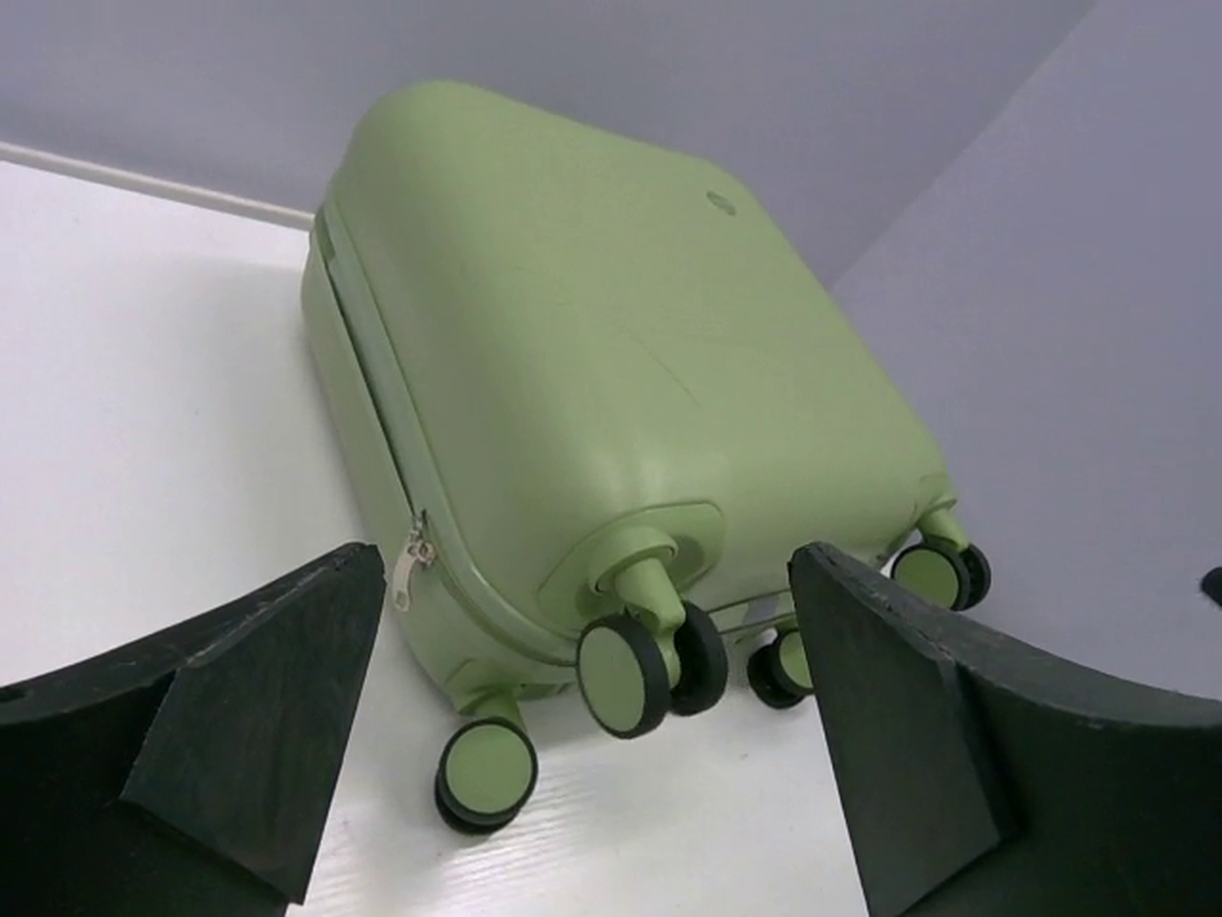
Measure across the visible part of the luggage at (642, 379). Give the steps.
True size ≈ 37.4 cm
Edge pixels: (355, 499), (831, 301)
Size in pixels = sqrt((831 - 355)^2 + (499 - 301)^2) = 516 px
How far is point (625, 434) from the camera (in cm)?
35.1
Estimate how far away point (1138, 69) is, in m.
0.76
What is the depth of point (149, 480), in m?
0.45
